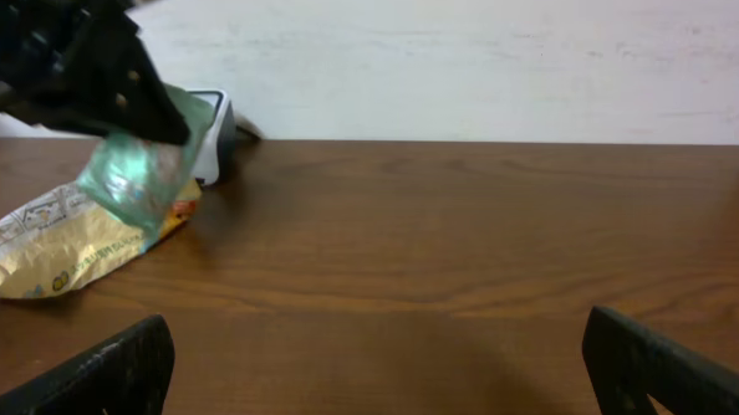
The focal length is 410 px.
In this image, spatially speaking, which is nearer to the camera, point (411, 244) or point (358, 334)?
point (358, 334)

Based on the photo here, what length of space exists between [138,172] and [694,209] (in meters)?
0.541

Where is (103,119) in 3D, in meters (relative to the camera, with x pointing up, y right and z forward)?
(0.052, -0.159, 0.239)

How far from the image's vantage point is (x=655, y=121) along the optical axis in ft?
1.872

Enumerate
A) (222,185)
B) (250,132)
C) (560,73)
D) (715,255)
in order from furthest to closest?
(250,132) → (560,73) → (222,185) → (715,255)

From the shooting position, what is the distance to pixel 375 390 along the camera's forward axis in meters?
0.261

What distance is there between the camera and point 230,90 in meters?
0.576

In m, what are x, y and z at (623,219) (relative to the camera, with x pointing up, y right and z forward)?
(-0.012, 0.269, 0.423)

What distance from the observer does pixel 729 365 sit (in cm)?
27.2

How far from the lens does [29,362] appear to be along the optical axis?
11.14 inches

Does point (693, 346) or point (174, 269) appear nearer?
point (693, 346)

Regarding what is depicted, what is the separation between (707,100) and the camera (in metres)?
0.551

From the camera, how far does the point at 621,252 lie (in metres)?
0.376

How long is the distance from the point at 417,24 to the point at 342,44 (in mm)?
101

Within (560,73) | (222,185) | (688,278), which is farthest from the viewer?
(560,73)

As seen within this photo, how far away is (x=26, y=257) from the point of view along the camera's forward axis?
295 mm

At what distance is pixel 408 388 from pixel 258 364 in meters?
0.104

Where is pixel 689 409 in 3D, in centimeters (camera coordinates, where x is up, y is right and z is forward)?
(-3.2, 5.1, 6.4)

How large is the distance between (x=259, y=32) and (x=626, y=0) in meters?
0.469

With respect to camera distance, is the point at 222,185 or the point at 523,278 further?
the point at 222,185

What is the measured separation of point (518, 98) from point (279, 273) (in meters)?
0.413

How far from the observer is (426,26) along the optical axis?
1.706 ft

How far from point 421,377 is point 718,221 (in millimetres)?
377
